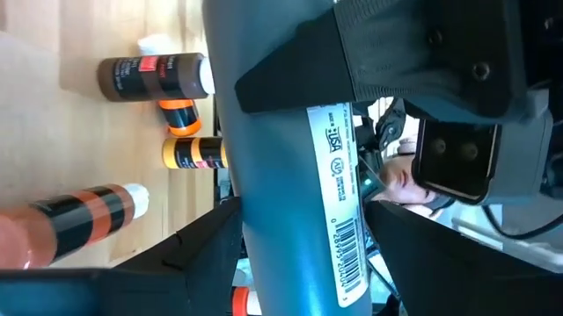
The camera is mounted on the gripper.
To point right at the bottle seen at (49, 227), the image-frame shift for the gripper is down.
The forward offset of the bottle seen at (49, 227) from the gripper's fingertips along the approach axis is 1.0 inches.
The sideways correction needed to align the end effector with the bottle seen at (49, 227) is 5.1 inches left.
